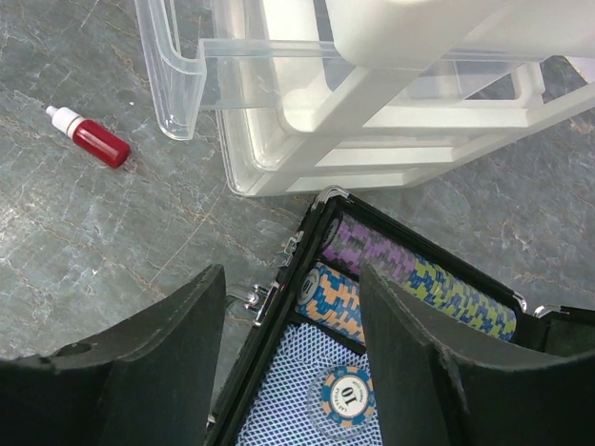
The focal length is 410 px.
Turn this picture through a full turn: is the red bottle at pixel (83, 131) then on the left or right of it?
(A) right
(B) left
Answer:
(B)
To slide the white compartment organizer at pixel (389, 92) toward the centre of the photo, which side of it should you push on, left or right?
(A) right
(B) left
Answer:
(A)
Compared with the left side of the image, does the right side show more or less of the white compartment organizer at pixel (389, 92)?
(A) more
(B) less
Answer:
(A)
